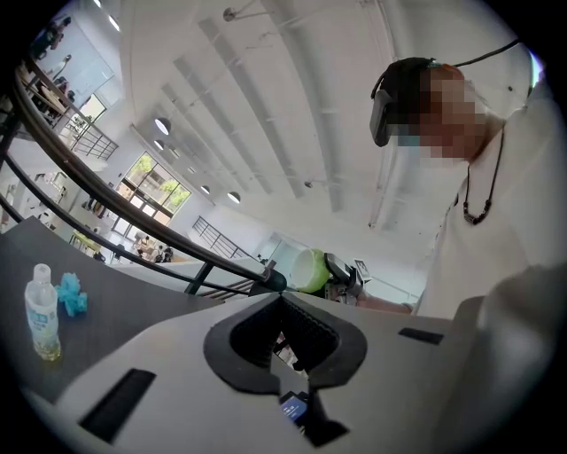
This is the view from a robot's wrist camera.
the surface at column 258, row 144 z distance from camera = 345 centimetres
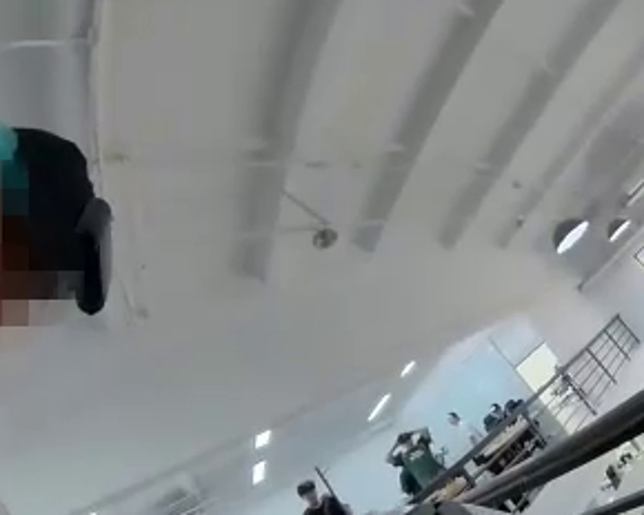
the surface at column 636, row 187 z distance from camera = 434 centimetres
